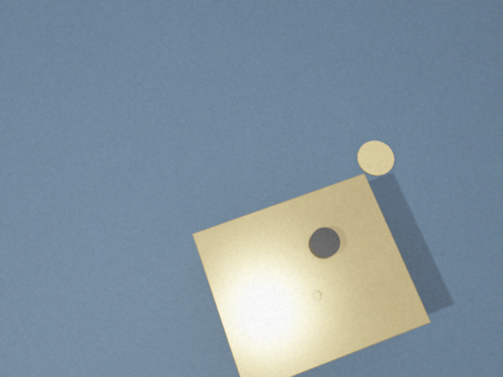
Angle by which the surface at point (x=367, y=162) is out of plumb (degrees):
90
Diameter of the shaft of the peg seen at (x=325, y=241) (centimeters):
1.6
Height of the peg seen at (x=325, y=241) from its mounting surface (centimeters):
0.8
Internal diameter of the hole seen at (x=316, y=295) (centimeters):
0.6
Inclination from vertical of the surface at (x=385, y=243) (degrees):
90
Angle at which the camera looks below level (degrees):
74
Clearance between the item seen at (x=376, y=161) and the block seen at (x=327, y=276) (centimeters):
2.0
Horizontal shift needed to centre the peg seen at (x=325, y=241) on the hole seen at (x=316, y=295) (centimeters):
2.9
